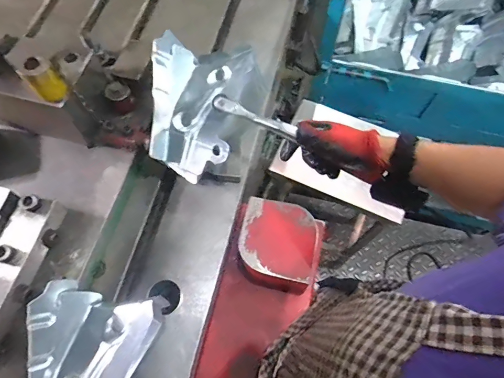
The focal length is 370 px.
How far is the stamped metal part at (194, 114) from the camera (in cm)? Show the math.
Edges: (190, 51), (190, 183)
True size: about 21.2 cm
Apparent size = 183 - 51 = 132 px
Distance from the camera = focal length * true size / apparent size = 370 * 21.2 / 132 = 59.4 cm
